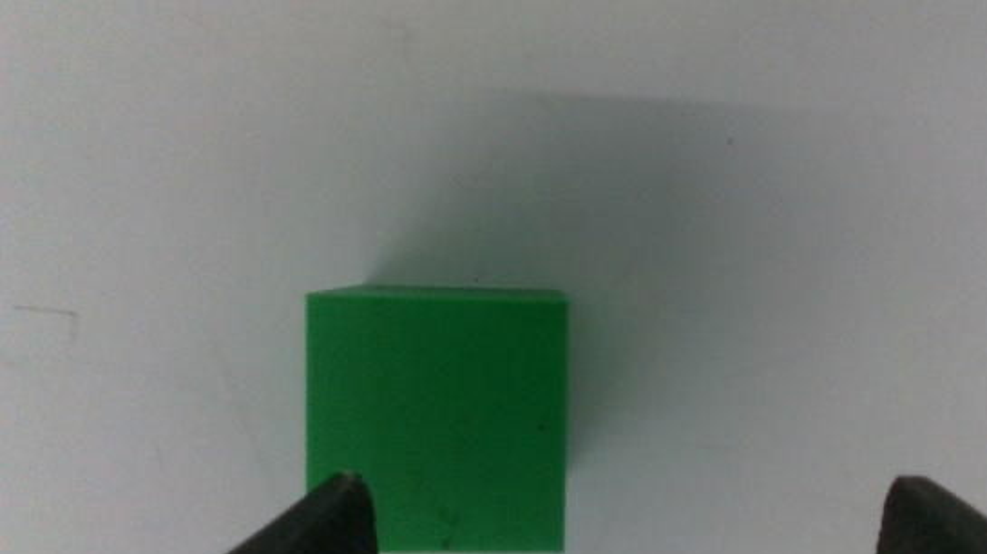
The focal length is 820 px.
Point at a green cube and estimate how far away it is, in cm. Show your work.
Location: (437, 361)
Endpoints: (308, 419), (565, 419)
Span in the image = 565 - 308 = 257 px
Actual span ~ 4.8 cm
Distance = focal length * actual span / span in the image = 820 * 4.8 / 257 = 15.3 cm
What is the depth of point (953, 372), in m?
0.214
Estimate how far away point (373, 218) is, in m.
0.200
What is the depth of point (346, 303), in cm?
15.3
